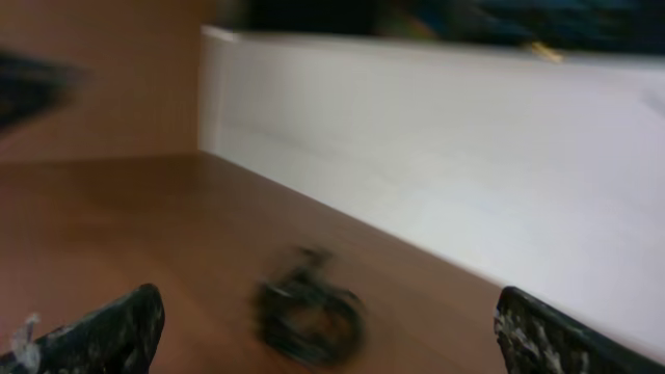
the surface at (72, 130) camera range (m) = 0.815
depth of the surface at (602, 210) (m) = 0.499
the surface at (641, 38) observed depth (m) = 0.457
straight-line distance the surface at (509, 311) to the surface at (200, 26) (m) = 1.113
